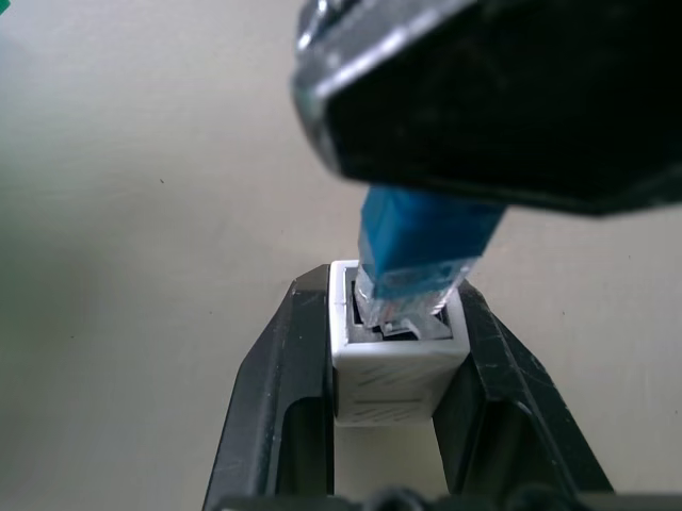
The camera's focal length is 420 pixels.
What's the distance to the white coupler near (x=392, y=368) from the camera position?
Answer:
2.6 in
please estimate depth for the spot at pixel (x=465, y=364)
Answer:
2.6 in
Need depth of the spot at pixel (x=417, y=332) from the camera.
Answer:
2.6 in
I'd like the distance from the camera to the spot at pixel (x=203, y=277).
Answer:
4.1 in
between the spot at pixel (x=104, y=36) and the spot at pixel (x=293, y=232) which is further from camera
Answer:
The spot at pixel (x=104, y=36)
